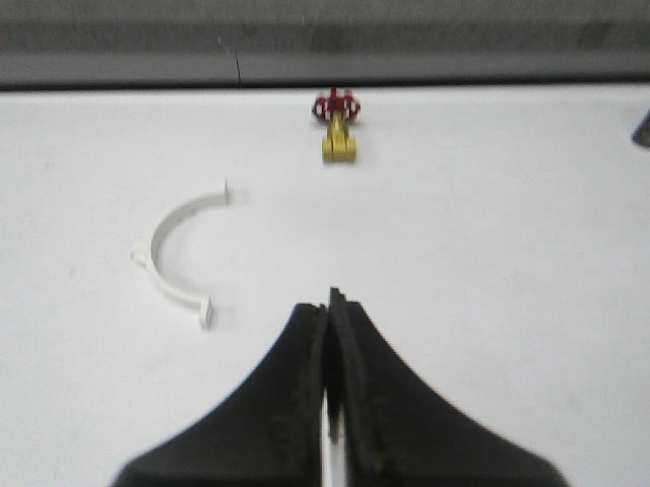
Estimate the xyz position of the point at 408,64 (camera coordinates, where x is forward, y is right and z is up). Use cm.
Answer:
(56.2, 9.3, 17.6)

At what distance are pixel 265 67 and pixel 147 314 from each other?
300 millimetres

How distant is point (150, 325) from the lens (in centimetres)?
39.6

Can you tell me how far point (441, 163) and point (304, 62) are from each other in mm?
189

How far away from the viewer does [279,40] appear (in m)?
0.52

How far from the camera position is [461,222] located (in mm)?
461

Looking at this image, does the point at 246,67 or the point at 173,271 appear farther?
the point at 246,67

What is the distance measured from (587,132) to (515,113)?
0.08 metres

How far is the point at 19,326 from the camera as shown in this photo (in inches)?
15.55

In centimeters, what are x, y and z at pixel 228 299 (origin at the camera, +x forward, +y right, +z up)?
(41.1, -8.1, -6.5)

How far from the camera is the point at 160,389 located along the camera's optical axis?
14.41 inches

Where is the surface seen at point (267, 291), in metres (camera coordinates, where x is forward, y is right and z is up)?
(0.416, -0.049, -0.059)

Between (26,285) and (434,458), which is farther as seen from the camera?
(26,285)

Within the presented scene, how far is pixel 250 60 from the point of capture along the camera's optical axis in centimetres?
54.7

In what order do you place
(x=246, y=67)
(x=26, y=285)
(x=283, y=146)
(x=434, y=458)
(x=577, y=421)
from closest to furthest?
(x=434, y=458)
(x=577, y=421)
(x=26, y=285)
(x=283, y=146)
(x=246, y=67)

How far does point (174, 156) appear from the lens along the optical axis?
508mm

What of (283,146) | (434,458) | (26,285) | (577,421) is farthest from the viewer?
(283,146)

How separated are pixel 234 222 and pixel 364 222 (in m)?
0.12

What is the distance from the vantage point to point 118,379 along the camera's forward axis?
14.56 inches

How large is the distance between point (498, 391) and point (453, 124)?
0.951ft

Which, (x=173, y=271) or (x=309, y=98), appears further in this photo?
(x=309, y=98)

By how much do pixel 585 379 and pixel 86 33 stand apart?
1.801 ft

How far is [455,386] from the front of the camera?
0.37m
